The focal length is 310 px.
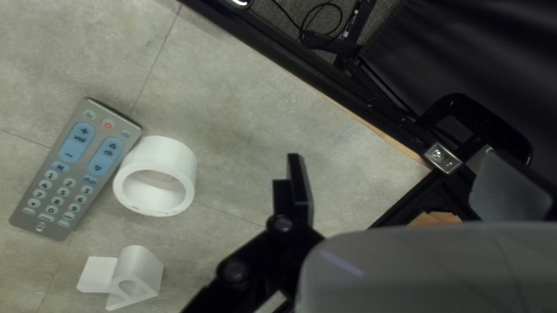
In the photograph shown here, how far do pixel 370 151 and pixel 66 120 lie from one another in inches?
10.86

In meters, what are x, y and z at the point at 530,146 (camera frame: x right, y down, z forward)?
(0.263, -0.012, 0.323)

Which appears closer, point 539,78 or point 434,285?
point 434,285

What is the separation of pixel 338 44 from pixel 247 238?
3.067 feet

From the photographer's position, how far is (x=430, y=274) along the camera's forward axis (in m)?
0.07

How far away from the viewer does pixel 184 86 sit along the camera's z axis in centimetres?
25.3

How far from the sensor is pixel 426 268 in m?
0.07

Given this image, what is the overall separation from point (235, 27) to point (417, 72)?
0.77 metres

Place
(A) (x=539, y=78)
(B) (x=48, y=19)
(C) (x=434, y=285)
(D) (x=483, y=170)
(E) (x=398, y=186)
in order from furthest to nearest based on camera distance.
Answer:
(A) (x=539, y=78)
(E) (x=398, y=186)
(B) (x=48, y=19)
(D) (x=483, y=170)
(C) (x=434, y=285)

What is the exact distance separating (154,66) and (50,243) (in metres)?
0.24

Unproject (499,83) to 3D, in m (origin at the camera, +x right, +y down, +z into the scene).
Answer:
(0.463, -0.156, 0.646)

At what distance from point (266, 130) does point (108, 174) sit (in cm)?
14.2

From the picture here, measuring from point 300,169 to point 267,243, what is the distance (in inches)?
1.46

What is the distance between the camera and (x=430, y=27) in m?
0.87

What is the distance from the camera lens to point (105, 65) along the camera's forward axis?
23.5cm

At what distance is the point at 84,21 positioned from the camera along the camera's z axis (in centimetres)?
21.6

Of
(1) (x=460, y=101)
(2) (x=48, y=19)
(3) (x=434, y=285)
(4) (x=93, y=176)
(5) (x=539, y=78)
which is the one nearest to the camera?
(3) (x=434, y=285)

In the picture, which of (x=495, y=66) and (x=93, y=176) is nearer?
(x=93, y=176)

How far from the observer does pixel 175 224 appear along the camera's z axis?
34.3 centimetres

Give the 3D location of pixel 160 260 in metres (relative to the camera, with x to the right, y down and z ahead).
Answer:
(-0.139, 0.123, 0.375)

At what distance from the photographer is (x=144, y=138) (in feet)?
0.89

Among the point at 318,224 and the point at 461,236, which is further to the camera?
the point at 318,224

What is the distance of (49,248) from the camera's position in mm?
341
